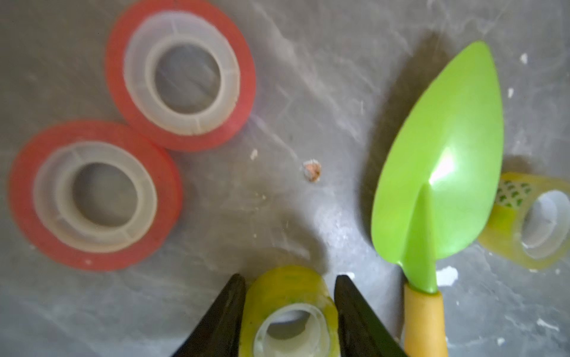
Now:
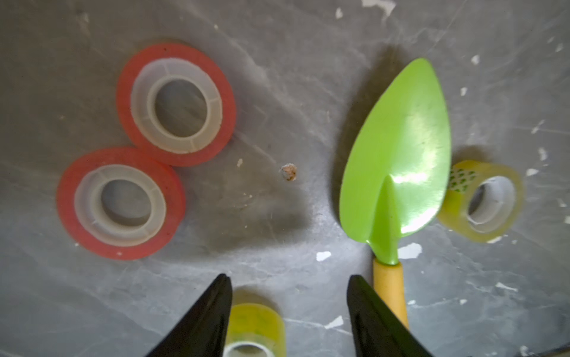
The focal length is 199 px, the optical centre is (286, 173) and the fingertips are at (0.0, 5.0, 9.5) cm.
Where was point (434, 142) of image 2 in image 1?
[484, 146]
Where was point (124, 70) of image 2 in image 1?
[119, 21]
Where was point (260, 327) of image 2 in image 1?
out of view
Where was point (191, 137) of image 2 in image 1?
[198, 115]
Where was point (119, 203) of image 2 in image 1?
[96, 194]
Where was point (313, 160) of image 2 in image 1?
[341, 158]
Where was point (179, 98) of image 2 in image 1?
[186, 67]
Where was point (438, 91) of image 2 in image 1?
[495, 83]
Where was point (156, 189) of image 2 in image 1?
[146, 179]
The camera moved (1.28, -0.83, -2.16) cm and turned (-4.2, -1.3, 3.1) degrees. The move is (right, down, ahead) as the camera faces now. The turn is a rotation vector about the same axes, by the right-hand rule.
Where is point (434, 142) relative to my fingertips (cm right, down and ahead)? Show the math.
Match in image 1: (484, 146)
Lens distortion: small
Without the rotation = (484, 146) rotated by (4.2, 1.3, -3.1) degrees = (494, 119)
Shift in x = 494 - 434 = 60 px
Pixels from centre = 494 - 286 = 208 px
Depth = (focal length × move right - pixels from centre × move ahead) / shift = (199 × 1.28 - 208 × (-2.16)) / 60 = (254.72 - (-449.28)) / 60 = 704 / 60 = 11.7 cm
Right of the camera = (x - centre x) × depth / focal length = (434 - 286) × 11.7 / 199 = 8.7 cm
Down from the camera = (y - centre y) × depth / focal length = (142 - 173) × 11.7 / 199 = -1.8 cm
Offset = (right, down, depth) - fingertips = (8.7, -1.8, 11.7) - (0.0, 5.0, 9.5) = (8.7, -6.8, 2.2) cm
Would closing now pinch that exact spot? no
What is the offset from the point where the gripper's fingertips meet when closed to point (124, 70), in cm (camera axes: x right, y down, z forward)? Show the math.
Match in image 1: (119, 21)
Lens distortion: small
Without the rotation = (119, 21) rotated by (4.2, 1.3, -3.1) degrees = (108, 10)
Shift in y = 10 - 70 = -60 px
Pixels from centre = 10 - 173 = -163 px
Depth = (focal length × move down - pixels from centre × move ahead) / shift = (199 × (-0.83) - (-163) × (-2.16)) / (-60) = (-165.17 - 352.08) / (-60) = -517.25 / (-60) = 8.6 cm
Right of the camera ≈ -7.0 cm
Down from the camera ≈ -4.2 cm
Offset = (right, down, depth) - fingertips = (-7.0, -4.2, 8.6) - (0.0, 5.0, 9.5) = (-7.0, -9.2, -0.9) cm
Would closing now pinch that exact spot? no
